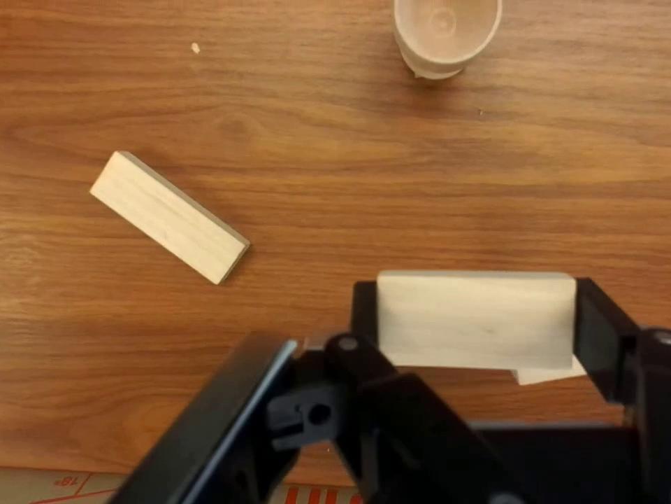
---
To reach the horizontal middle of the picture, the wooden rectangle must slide right.
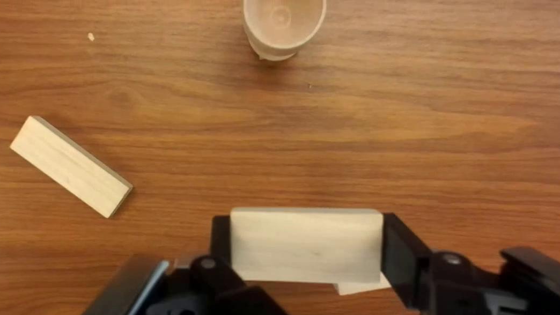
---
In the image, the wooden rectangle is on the left.
